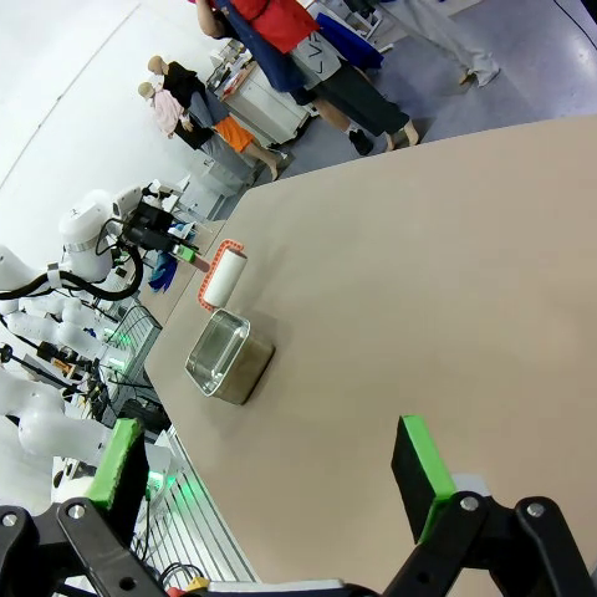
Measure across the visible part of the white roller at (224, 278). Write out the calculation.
True size ≈ 9.8 cm
Edges: (212, 304), (236, 254)
Size in pixels = √((236 - 212)² + (304 - 254)²) = 55 px
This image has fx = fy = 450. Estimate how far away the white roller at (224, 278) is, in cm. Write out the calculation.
Depth = focal length × true size / size in pixels = 450 × 9.8 / 55 = 80.2 cm
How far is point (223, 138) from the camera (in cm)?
426.7
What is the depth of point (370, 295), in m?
0.548
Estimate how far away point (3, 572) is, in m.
0.071
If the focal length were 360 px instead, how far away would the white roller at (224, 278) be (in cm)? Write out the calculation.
Depth = focal length × true size / size in pixels = 360 × 9.8 / 55 = 64.1 cm
